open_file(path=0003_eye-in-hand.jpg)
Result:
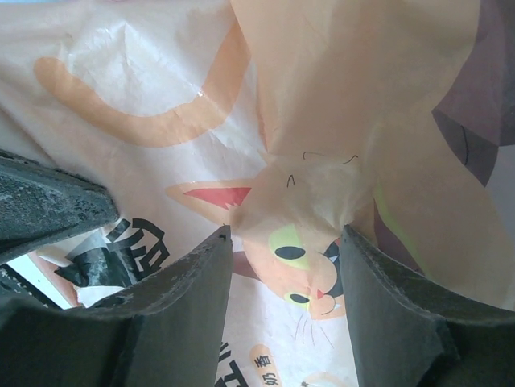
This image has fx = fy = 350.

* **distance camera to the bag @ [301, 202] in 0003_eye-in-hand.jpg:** 13 centimetres
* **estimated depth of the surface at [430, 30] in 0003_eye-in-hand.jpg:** 9 centimetres
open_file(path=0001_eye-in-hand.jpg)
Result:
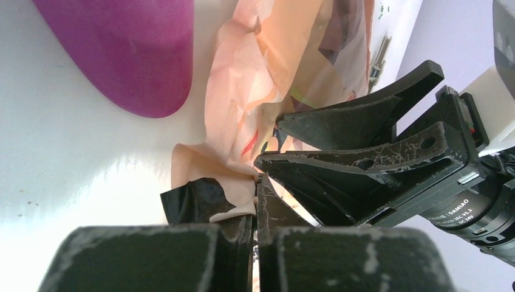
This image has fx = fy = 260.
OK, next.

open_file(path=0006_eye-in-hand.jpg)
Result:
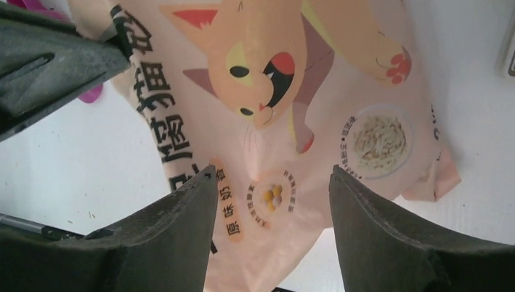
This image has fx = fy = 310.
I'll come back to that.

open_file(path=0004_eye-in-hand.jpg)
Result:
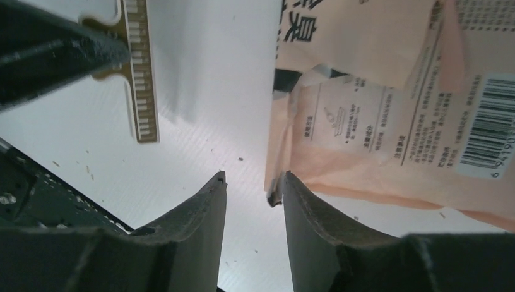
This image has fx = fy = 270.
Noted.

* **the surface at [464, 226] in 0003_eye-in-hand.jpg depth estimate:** 12 centimetres
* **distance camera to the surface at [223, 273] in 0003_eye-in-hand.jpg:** 12 centimetres
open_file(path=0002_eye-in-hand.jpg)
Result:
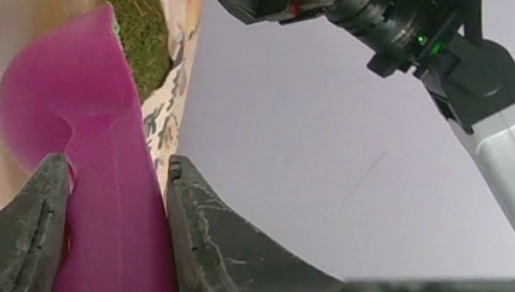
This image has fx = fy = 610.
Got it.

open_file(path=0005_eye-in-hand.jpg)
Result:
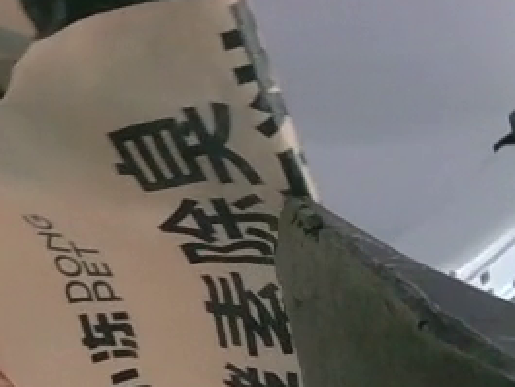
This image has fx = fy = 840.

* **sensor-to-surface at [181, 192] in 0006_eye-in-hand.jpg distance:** 11 centimetres
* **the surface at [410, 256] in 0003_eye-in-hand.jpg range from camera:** 13 centimetres
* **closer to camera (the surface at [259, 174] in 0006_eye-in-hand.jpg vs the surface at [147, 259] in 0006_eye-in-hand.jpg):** the surface at [147, 259] in 0006_eye-in-hand.jpg
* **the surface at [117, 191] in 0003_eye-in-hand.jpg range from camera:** 14 centimetres
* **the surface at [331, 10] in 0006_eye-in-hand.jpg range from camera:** 18 centimetres
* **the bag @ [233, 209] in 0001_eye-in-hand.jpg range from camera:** 9 centimetres
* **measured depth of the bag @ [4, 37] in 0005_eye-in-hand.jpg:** 13 centimetres
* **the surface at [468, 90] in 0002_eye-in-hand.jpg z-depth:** 53 centimetres
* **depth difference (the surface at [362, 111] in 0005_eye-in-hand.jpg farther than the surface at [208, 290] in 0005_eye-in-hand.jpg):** 57 centimetres
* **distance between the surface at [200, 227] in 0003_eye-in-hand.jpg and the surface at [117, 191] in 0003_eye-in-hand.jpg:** 4 centimetres
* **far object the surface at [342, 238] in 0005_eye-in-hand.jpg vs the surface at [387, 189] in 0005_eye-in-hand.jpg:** the surface at [387, 189] in 0005_eye-in-hand.jpg
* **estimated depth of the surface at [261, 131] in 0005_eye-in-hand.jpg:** 14 centimetres
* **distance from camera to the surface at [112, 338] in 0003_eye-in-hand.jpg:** 5 centimetres
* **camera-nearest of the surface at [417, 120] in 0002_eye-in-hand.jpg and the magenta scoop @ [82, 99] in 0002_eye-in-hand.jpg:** the magenta scoop @ [82, 99] in 0002_eye-in-hand.jpg
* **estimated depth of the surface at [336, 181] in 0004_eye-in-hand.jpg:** 24 centimetres
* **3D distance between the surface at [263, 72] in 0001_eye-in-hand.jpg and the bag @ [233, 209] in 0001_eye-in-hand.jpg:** 8 centimetres
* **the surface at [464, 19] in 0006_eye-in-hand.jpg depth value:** 21 centimetres
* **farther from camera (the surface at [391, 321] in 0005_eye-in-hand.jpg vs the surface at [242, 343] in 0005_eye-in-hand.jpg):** the surface at [242, 343] in 0005_eye-in-hand.jpg
